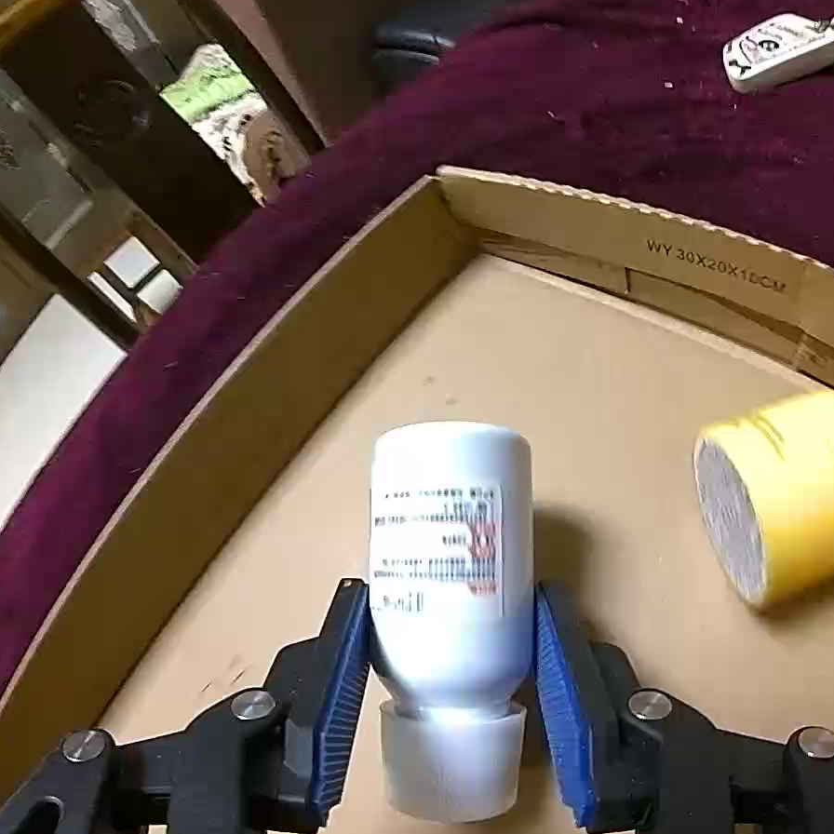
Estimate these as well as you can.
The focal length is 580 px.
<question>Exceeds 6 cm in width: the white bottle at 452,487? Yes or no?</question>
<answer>No</answer>
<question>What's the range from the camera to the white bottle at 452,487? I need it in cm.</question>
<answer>10.1 cm</answer>
